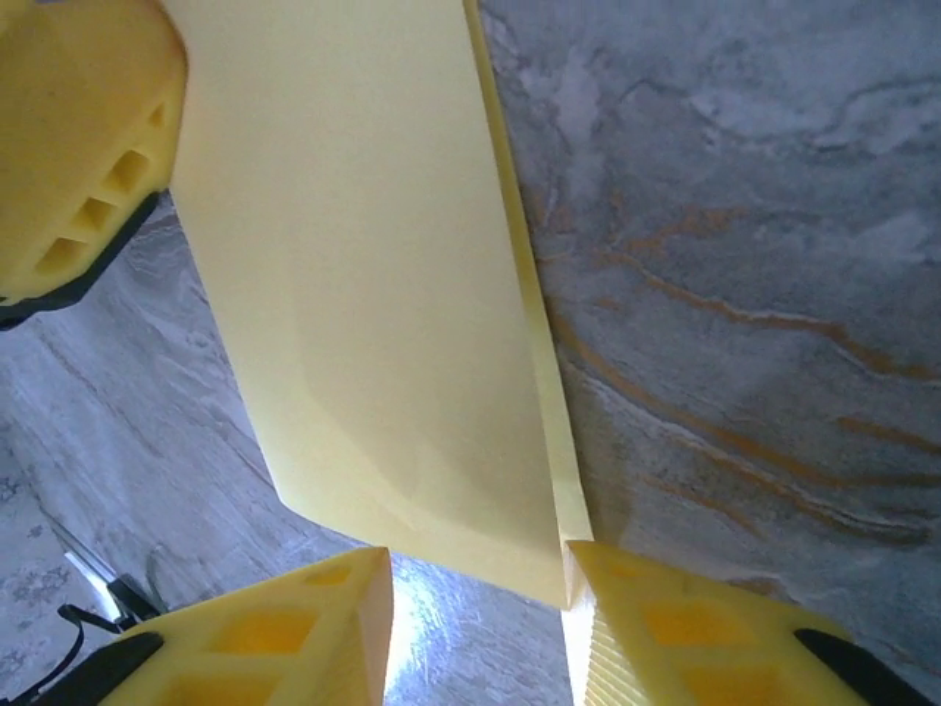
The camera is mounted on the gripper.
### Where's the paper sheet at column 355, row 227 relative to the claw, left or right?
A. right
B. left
B

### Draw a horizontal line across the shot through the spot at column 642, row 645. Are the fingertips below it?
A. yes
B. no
B

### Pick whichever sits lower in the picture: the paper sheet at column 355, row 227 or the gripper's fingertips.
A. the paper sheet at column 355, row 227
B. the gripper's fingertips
B

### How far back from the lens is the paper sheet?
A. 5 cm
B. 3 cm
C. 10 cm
C

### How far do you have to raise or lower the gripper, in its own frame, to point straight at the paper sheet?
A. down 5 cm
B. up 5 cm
B

